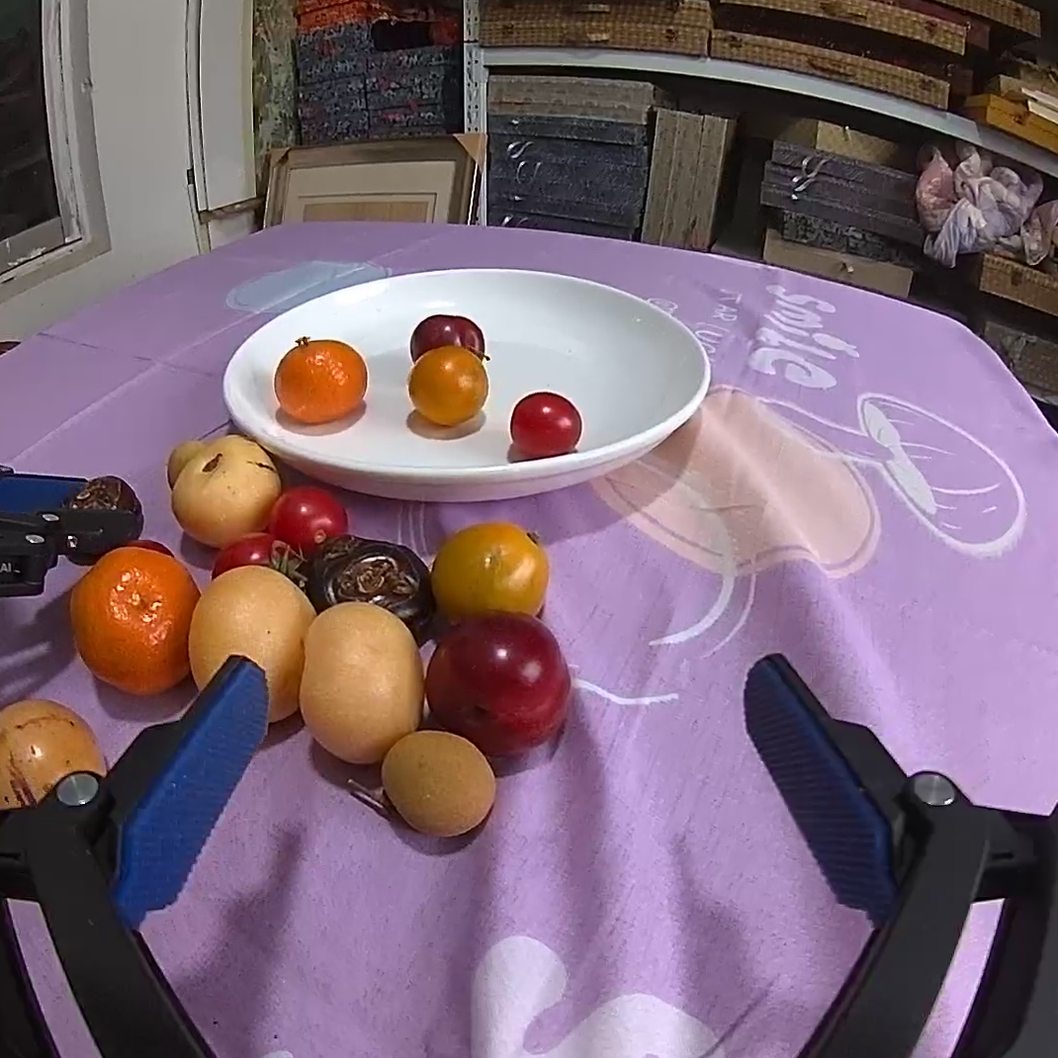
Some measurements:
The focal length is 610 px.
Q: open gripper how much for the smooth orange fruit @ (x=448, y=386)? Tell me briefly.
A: The smooth orange fruit @ (x=448, y=386): about 3.7 centimeters.
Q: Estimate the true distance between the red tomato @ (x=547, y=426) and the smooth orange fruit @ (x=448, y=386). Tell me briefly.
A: Around 5.2 centimeters.
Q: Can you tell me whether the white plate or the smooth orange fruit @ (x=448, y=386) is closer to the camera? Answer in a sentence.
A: The smooth orange fruit is closer to the camera.
